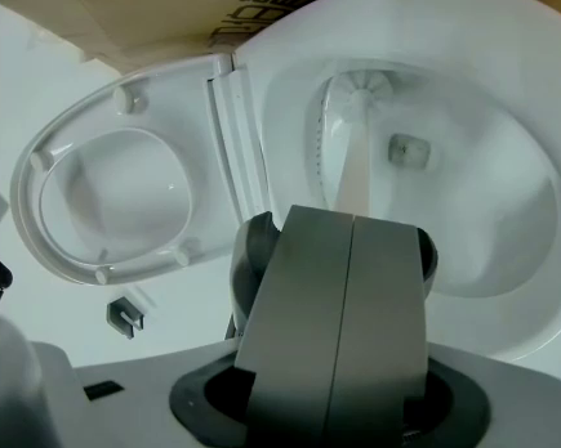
### nearer the camera? the surface at x=295, y=108 or the surface at x=298, y=197
The surface at x=295, y=108.

### Range to the surface at x=227, y=147? Roughly is fine.
About 14 inches.

### What depth would a depth sensor at the camera report for the surface at x=230, y=146? Roughly is fine.
About 14 inches.

### 20 inches: is the surface at x=320, y=98 farther than that from the camera?
No.

### Is the separation between the surface at x=317, y=336 and the camera under 1.4 inches?
No.

### Distance, the surface at x=317, y=336 to the surface at x=230, y=146? Roughly is fine.
About 14 inches.

